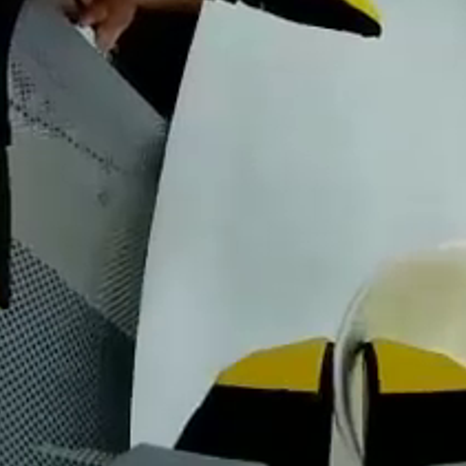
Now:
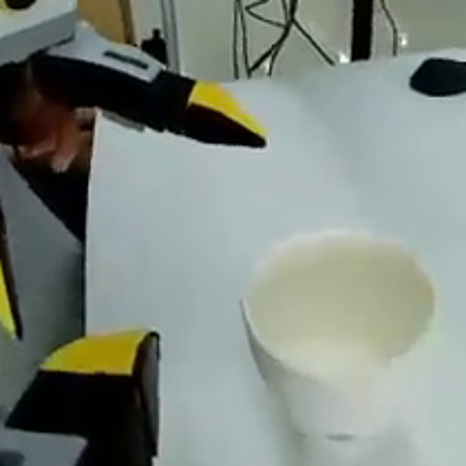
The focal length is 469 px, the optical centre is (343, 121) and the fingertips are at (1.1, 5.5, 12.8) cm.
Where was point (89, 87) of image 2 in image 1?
out of view
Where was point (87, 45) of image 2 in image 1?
out of view
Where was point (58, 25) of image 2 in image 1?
out of view
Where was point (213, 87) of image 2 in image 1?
out of view
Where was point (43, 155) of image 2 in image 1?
[94, 27]
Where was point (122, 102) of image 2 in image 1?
out of view
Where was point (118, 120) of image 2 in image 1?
out of view
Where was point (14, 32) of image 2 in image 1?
out of view
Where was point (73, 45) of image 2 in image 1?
out of view
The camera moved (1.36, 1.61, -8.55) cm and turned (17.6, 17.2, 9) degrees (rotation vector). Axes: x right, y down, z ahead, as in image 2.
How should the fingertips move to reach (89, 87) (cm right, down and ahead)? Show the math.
Match in image 1: out of view, so can't triangulate
Depth ≈ 23.1 cm
Right of the camera ≈ -14.0 cm
Down from the camera ≈ -1.9 cm
From the fingertips = (right, down, depth) − fingertips = (-14.0, -1.9, 23.1) − (1.1, 5.5, 12.8) = (-15.1, -7.4, 10.3) cm
Would closing now pinch that exact spot? no
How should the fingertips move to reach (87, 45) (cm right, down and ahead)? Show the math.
Match in image 1: out of view, so can't triangulate
Depth ≈ 23.4 cm
Right of the camera ≈ -14.5 cm
Down from the camera ≈ -4.3 cm
From the fingertips = (right, down, depth) − fingertips = (-14.5, -4.3, 23.4) − (1.1, 5.5, 12.8) = (-15.6, -9.8, 10.6) cm
Would closing now pinch that exact spot? no
